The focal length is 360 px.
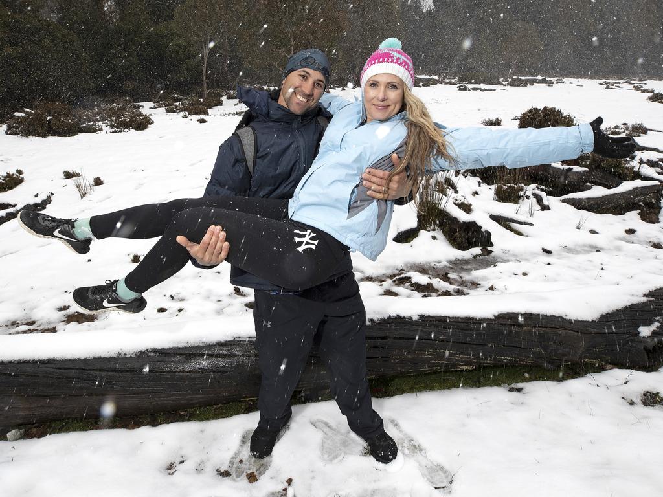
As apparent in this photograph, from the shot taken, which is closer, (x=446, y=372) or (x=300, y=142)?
(x=300, y=142)

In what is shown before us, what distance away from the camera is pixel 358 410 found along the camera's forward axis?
212 cm

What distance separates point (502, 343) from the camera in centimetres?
265

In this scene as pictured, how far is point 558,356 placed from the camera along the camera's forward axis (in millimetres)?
2705

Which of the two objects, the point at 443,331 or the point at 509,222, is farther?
the point at 509,222

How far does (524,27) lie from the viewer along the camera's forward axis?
156 ft

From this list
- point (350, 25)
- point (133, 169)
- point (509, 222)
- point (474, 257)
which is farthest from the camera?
point (350, 25)

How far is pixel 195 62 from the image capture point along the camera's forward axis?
69.3 ft

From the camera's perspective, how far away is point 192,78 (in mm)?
21625

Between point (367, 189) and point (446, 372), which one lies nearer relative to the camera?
point (367, 189)

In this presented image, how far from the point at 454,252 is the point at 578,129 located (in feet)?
10.7

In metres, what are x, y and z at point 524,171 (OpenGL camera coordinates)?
(3.78, 1.50, -7.10)

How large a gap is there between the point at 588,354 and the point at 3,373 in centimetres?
392

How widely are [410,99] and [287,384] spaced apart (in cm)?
176

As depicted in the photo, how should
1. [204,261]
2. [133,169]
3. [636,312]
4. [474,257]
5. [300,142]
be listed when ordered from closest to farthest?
1. [204,261]
2. [300,142]
3. [636,312]
4. [474,257]
5. [133,169]

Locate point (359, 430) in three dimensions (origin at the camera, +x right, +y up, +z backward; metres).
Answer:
(0.17, -1.08, -2.16)

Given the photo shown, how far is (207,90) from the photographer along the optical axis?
21.0 meters

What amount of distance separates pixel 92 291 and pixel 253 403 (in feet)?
4.22

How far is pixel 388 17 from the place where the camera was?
3544cm

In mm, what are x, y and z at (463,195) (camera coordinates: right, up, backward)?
(2241, 909, -6176)

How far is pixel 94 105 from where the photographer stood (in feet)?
51.8

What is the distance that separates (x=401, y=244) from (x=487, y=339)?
242 cm

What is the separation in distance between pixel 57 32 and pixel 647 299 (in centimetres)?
2131
